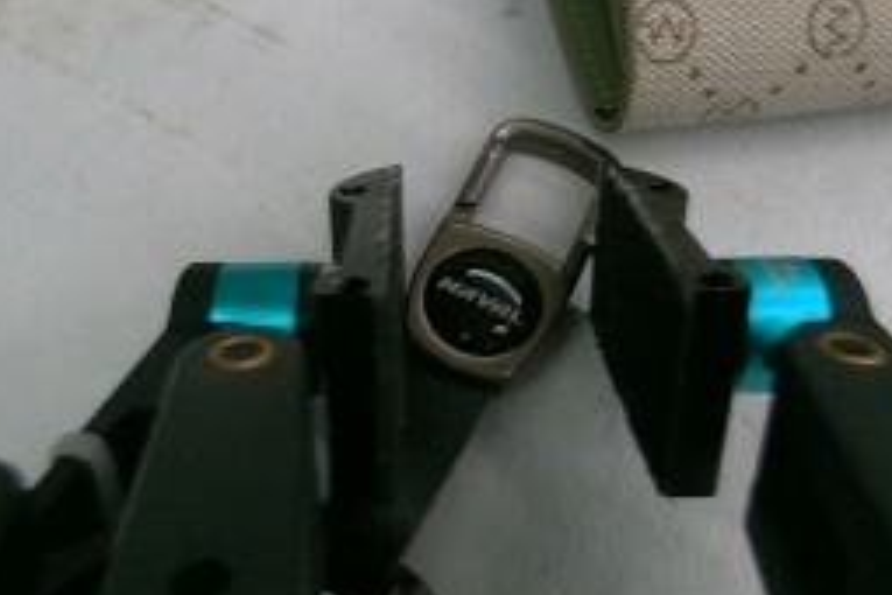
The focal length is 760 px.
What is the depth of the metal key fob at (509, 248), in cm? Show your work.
Real size ~ 1.9 cm
Edge pixels: (447, 217), (575, 281)
Apparent size = sqrt((575 - 447)**2 + (281 - 217)**2) = 143 px
Distance from the camera = focal length * real size / apparent size = 760 * 1.9 / 143 = 10.1 cm
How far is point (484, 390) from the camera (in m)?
0.097
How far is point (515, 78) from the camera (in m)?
0.126
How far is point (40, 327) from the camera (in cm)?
10.7
